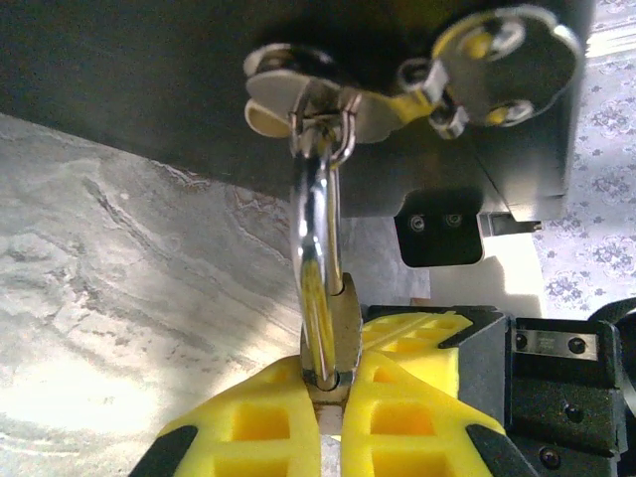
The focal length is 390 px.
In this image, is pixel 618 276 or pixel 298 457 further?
pixel 618 276

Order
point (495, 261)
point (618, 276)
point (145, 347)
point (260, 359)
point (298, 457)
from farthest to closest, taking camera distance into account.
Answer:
point (618, 276) → point (495, 261) → point (260, 359) → point (145, 347) → point (298, 457)

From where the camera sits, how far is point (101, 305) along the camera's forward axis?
82mm

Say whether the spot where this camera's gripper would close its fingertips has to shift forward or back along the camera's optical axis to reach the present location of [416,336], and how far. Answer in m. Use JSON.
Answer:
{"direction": "forward", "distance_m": 0.038}

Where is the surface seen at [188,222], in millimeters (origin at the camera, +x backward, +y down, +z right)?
(-102, -4, -35)

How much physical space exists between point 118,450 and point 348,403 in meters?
0.055

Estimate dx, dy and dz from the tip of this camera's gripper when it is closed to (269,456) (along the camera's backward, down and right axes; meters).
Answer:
(0.035, -0.002, -0.009)

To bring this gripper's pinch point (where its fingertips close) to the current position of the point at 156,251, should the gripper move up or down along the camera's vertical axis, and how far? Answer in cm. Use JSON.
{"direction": "up", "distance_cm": 3.2}

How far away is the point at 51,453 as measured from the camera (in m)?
0.074

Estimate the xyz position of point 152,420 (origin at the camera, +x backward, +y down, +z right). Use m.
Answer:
(-0.093, 0.044, -0.041)

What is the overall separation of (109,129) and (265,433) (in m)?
0.066

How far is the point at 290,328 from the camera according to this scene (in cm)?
14.2

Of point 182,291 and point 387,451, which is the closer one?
point 387,451

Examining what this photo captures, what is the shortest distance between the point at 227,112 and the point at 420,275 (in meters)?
0.224

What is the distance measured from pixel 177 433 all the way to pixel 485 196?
0.107 metres

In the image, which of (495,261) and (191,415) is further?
(495,261)

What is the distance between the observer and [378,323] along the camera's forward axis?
0.147 m

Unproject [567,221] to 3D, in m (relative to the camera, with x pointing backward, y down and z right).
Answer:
(-0.645, -0.030, 0.409)

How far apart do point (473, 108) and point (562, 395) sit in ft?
0.388

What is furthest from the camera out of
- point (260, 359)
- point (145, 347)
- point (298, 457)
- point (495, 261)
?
point (495, 261)

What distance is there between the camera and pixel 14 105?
0.066 metres

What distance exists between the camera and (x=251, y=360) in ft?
0.406

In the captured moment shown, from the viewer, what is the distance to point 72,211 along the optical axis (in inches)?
3.04

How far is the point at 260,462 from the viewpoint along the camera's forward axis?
2.30 inches

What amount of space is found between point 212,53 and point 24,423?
0.073m

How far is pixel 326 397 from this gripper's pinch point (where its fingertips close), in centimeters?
1.8

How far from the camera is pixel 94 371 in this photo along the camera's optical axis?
0.267 ft
